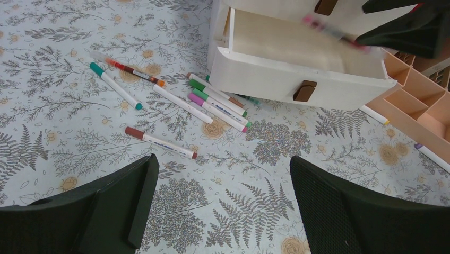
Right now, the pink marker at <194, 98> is 28.2 centimetres from the gripper tips.
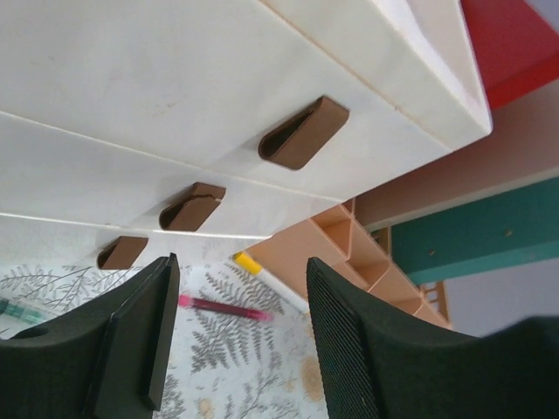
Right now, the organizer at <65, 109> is 8.2 centimetres from the gripper tips.
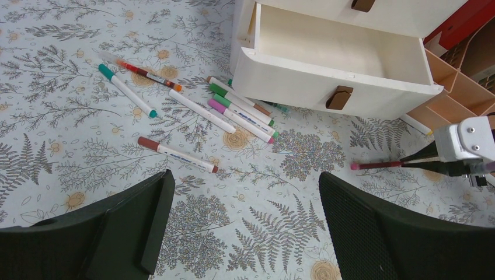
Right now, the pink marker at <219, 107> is 27.4 centimetres from the gripper tips.
